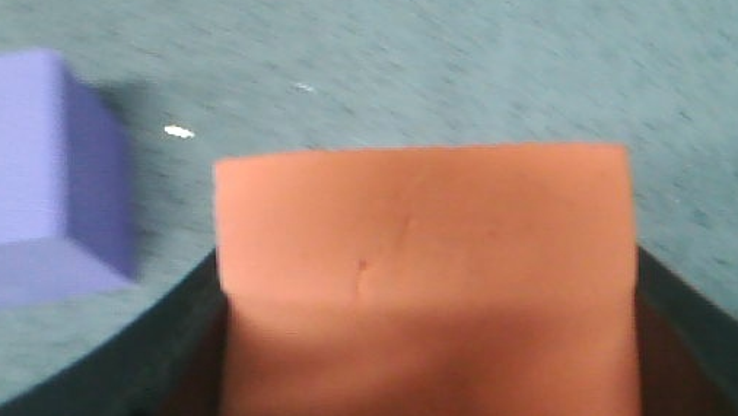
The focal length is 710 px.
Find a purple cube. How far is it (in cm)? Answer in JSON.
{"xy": [44, 181], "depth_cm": 20.1}
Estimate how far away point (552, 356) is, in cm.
9.3
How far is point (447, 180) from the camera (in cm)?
9.8
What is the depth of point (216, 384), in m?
0.091
